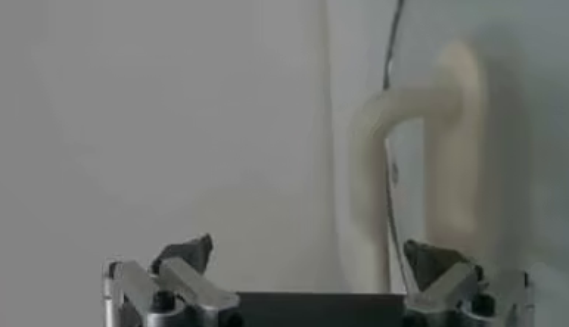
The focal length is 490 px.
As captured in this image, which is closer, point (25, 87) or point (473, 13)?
point (473, 13)

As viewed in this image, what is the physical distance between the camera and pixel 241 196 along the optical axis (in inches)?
21.06

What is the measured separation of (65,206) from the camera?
52.0cm

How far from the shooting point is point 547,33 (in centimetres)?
16.9

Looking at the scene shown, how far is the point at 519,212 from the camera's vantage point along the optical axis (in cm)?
22.5

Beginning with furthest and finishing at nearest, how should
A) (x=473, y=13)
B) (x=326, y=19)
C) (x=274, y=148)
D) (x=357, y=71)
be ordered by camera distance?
1. (x=274, y=148)
2. (x=326, y=19)
3. (x=357, y=71)
4. (x=473, y=13)

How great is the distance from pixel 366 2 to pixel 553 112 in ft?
0.68

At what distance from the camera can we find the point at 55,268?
1.780 feet

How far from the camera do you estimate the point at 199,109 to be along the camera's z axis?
499mm

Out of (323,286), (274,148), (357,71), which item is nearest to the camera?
(357,71)

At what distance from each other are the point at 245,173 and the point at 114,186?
139 millimetres

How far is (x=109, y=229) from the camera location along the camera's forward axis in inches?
20.99

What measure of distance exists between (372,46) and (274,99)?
0.17 metres

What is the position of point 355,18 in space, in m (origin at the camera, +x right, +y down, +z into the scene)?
(0.057, -0.116, 0.380)

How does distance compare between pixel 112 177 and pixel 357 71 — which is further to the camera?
pixel 112 177

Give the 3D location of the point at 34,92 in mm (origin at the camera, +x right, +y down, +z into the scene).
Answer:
(-247, -71, 478)

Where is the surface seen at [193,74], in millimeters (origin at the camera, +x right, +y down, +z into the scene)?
(-91, -90, 486)

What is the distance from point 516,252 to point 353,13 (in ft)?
0.75

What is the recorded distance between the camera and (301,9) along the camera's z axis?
0.47 m

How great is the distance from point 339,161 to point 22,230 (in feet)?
1.13

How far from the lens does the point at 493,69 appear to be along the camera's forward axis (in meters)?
0.20

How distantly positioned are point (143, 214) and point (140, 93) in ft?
0.44
